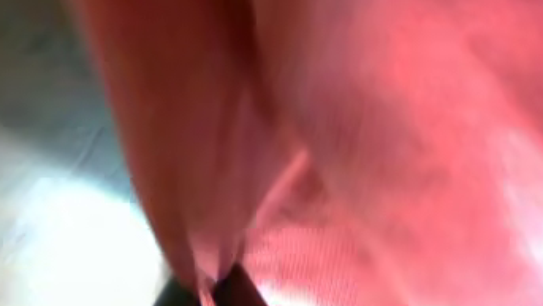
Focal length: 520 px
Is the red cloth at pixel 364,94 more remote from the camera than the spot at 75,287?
nope
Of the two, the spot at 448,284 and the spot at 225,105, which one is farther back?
spot at 448,284
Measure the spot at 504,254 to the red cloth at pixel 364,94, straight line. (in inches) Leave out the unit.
2.1
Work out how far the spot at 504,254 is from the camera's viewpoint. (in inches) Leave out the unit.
4.4
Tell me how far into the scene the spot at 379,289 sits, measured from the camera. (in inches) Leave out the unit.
4.3
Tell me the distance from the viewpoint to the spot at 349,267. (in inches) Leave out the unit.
4.1
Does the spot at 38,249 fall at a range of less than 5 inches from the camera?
yep
